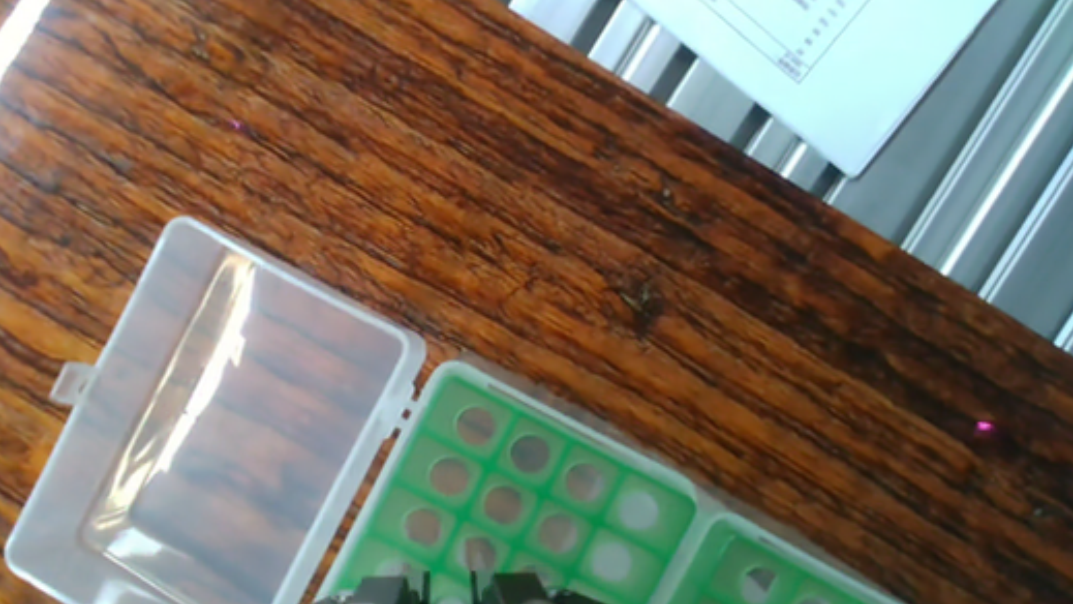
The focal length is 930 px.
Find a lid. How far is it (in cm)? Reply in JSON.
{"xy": [247, 391], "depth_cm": 40.1}
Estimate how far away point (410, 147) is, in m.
0.400
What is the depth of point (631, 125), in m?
0.398
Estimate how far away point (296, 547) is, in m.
0.404
